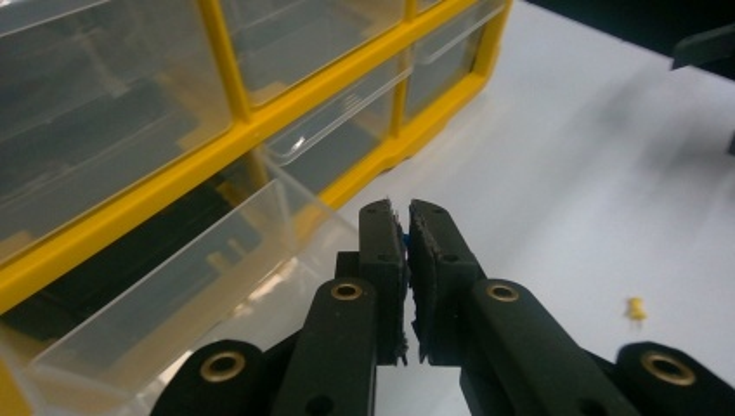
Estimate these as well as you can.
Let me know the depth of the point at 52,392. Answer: Depth: 0.131m.
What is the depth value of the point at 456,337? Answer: 0.081m from the camera.
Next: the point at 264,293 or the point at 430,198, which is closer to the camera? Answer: The point at 264,293 is closer to the camera.
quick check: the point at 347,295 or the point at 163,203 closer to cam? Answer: The nearer one is the point at 347,295.
